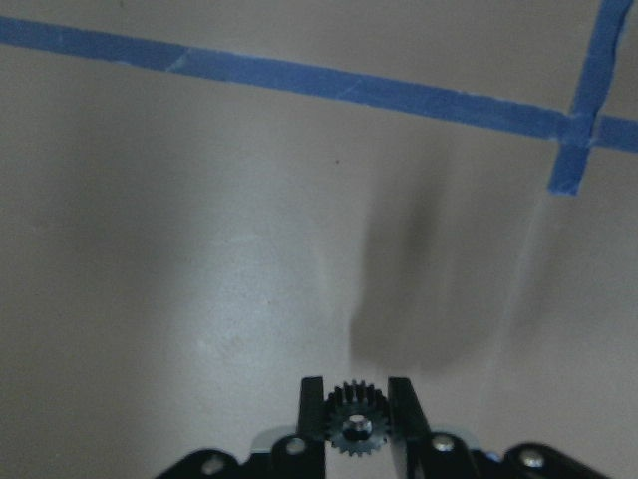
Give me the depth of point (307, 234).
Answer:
170 millimetres.
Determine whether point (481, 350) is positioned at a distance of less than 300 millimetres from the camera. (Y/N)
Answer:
Y.
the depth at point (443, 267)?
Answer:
165 millimetres.
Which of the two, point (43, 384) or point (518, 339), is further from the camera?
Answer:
Point (43, 384).
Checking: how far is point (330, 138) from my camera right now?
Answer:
162 millimetres.
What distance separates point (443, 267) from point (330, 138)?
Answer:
61 millimetres.
